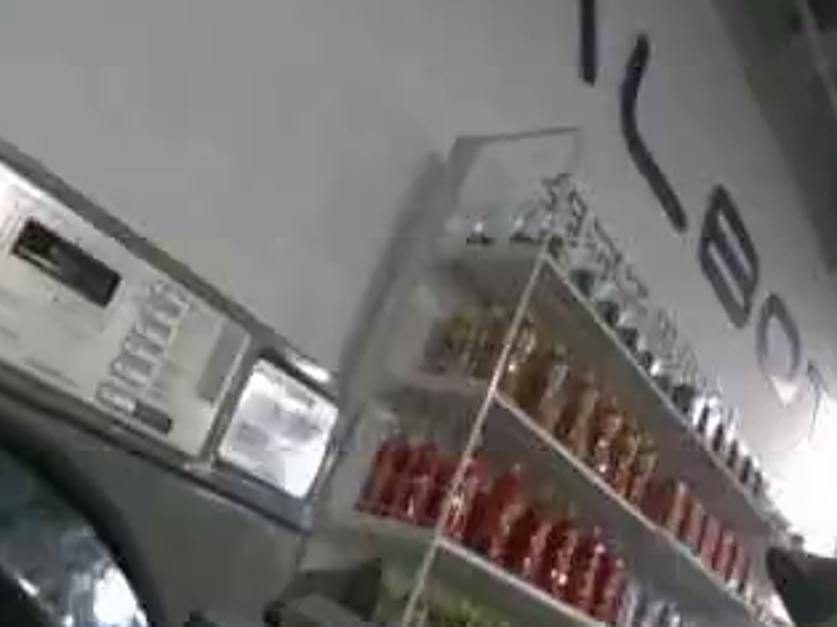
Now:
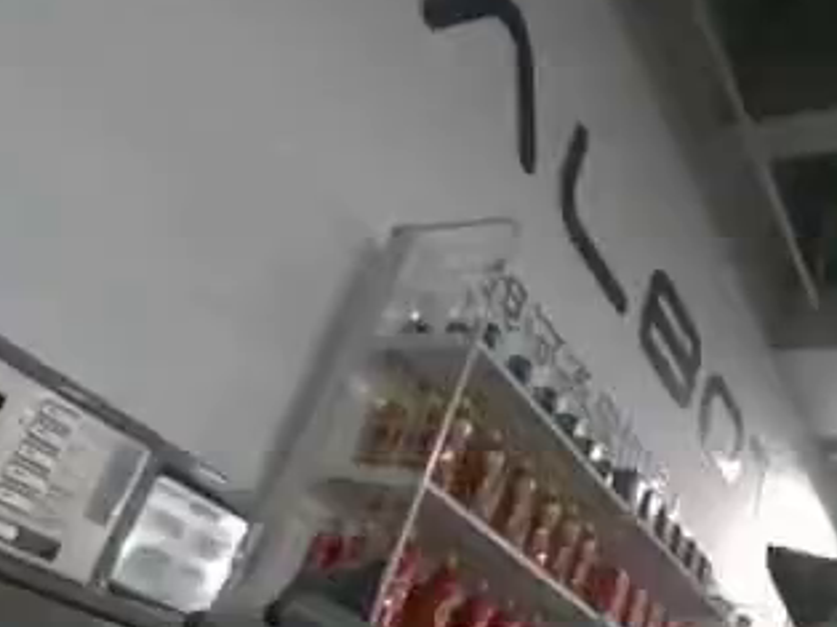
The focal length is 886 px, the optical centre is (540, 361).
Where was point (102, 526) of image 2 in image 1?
[210, 404]
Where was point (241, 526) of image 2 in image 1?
[333, 412]
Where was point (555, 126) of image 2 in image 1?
[618, 36]
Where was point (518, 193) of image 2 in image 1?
[579, 103]
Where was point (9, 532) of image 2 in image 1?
[128, 404]
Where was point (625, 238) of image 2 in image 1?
[684, 152]
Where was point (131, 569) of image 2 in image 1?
[236, 446]
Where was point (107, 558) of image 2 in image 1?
[215, 435]
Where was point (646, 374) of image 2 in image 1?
[704, 293]
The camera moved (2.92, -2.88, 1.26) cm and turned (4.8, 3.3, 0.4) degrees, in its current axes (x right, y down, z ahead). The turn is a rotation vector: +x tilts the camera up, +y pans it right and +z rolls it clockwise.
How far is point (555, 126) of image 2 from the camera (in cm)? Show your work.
Match in image 1: (618, 36)
Lens distortion: small
Corrected for the turn = (618, 36) rotated by (-4.8, -3.3, -0.4) degrees = (563, 118)
Shift in x = 563 - 555 = 8 px, too small to triangulate
Depth: about 292.3 cm
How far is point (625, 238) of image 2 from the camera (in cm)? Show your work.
Match in image 1: (684, 152)
Lens distortion: small
Corrected for the turn = (684, 152) rotated by (-4.8, -3.3, -0.4) degrees = (629, 230)
Shift in y = 230 - 238 = -8 px, too small to triangulate
Depth: about 339.2 cm
